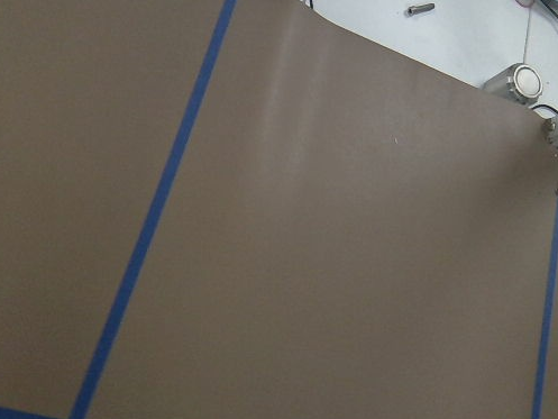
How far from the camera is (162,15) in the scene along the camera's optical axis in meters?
0.440

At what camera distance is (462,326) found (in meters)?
0.490

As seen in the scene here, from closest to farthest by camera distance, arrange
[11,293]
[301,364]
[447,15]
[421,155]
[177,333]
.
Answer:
[11,293]
[177,333]
[301,364]
[421,155]
[447,15]

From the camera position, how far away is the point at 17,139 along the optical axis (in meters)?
0.393

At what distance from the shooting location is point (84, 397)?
1.256 feet

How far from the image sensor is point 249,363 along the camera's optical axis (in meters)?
0.423

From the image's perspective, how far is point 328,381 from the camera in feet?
1.448

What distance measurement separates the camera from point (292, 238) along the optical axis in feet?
1.472

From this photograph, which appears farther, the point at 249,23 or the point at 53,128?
the point at 249,23

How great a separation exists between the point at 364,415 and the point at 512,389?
16.2cm

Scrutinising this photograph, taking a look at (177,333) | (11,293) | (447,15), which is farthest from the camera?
(447,15)

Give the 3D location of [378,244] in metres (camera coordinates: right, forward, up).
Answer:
(0.092, 0.474, -0.032)

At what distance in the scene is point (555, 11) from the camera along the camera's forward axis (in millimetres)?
727

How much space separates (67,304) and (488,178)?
40.4cm

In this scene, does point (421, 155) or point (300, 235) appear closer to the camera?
point (300, 235)

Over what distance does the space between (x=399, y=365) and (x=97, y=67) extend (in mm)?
357

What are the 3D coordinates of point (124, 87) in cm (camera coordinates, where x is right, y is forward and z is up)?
(-12.3, 42.2, 9.8)

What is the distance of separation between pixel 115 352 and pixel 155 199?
0.118 m

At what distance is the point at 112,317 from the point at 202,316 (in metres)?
0.066

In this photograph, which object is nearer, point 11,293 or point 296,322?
point 11,293

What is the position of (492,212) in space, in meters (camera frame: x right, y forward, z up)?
(0.216, 0.519, -0.003)

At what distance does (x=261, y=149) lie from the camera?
17.74 inches

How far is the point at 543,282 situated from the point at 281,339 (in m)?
0.290
